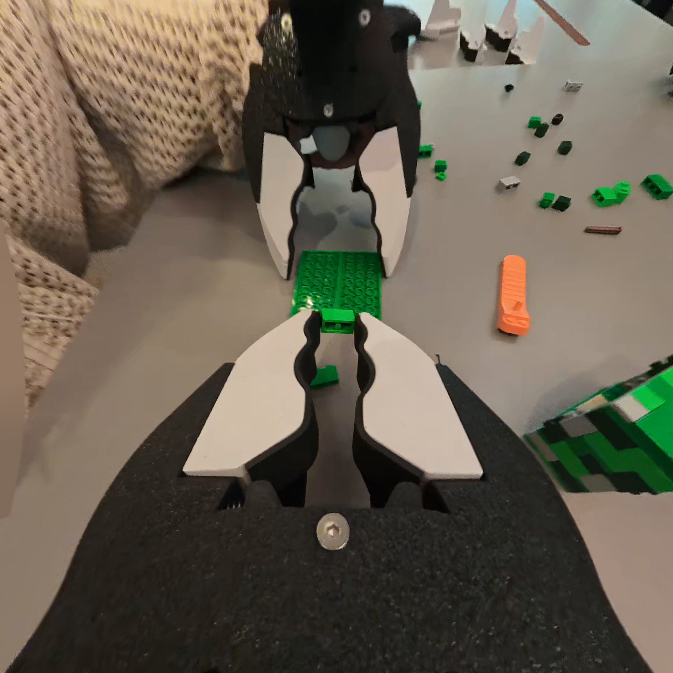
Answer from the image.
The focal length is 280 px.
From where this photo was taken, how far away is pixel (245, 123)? 17.0cm
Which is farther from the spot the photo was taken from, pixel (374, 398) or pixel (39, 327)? pixel (39, 327)
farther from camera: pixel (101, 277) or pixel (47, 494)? pixel (101, 277)
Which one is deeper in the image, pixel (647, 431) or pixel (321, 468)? pixel (321, 468)
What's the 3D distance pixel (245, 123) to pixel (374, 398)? 18.3cm
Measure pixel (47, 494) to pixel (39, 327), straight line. 11.0cm
